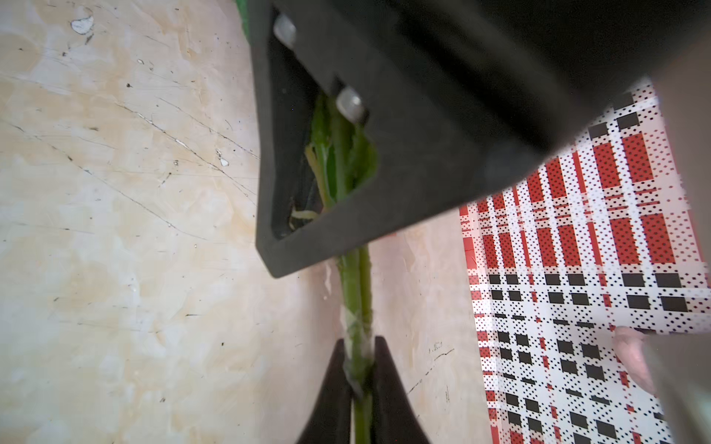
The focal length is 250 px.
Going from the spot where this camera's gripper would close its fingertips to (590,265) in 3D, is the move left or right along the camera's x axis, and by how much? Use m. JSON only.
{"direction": "right", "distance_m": 0.383}

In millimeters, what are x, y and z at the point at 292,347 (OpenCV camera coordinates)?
(-65, 119, 245)

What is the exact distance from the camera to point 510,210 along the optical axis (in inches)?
19.82

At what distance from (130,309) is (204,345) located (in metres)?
0.06

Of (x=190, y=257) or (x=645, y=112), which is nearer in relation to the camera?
(x=190, y=257)

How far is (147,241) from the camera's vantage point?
0.606ft

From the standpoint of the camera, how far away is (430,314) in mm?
410

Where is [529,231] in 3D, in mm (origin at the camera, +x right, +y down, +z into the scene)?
(329, 24, 476)

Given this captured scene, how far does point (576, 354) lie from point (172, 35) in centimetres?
67.8

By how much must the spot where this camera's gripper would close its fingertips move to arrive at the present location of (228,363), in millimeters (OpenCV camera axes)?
(-109, 63, 112)

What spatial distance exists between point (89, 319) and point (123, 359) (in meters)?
0.03

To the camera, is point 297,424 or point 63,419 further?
point 297,424

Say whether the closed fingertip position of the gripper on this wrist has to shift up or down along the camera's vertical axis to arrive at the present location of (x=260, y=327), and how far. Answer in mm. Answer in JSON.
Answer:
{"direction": "down", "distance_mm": 43}

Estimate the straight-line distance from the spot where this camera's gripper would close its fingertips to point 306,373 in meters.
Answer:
0.19

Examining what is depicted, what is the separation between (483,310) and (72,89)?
2.135 ft

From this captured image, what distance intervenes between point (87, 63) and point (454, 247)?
0.53 metres

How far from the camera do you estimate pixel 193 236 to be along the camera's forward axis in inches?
8.05

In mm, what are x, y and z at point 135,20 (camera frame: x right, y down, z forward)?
(-181, -150, 201)

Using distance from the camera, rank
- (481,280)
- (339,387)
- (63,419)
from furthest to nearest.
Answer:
(481,280) → (63,419) → (339,387)

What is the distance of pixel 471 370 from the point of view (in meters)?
0.47

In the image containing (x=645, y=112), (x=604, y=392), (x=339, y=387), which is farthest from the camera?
(x=604, y=392)

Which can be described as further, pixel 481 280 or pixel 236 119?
pixel 481 280

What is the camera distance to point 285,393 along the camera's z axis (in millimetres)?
235

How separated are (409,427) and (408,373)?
33.7 centimetres

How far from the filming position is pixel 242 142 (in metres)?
0.24

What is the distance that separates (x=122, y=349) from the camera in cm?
16.7

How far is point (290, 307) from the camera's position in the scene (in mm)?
251
